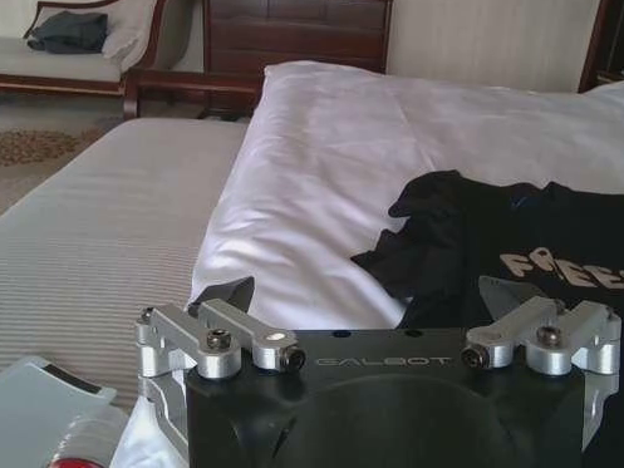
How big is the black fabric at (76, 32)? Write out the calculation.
Real span ≈ 42.3 cm
Opposite edges: (32, 32), (106, 32)
Span in pixels = 106 - 32 = 74 px
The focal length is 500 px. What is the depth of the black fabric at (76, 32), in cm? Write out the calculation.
Distance from the camera = focal length * real span / span in pixels = 500 * 42.3 / 74 = 285.8 cm
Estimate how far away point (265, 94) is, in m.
1.474
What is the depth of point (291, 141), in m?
0.960
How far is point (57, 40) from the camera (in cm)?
293.2
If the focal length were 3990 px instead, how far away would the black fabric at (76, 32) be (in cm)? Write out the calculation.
Distance from the camera = focal length * real span / span in pixels = 3990 * 42.3 / 74 = 2280.8 cm
